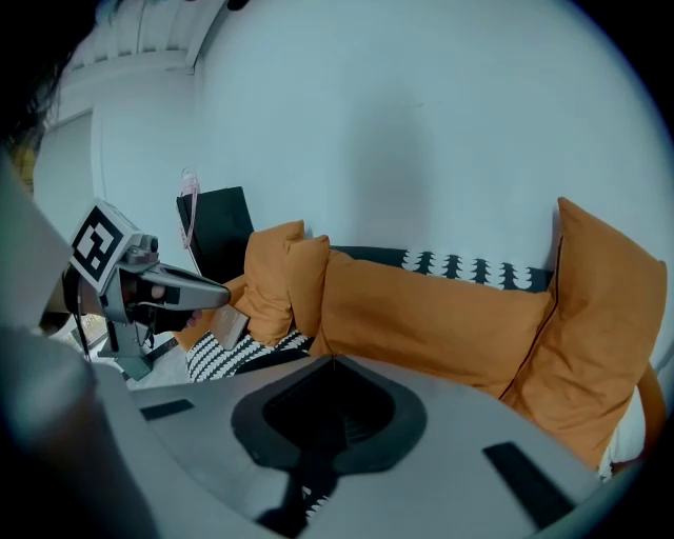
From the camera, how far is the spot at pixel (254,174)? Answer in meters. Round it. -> Approximately 0.69 m.
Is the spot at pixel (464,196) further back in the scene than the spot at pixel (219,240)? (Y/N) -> N.
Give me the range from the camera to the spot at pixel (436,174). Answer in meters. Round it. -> Approximately 0.29 m.
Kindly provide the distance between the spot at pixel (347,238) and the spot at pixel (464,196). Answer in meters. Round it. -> Approximately 0.36 m.
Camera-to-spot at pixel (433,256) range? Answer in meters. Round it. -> Approximately 0.35 m.
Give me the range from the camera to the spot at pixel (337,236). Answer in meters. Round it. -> Approximately 0.55 m.
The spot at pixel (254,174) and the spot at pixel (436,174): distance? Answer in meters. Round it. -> Approximately 0.82 m.
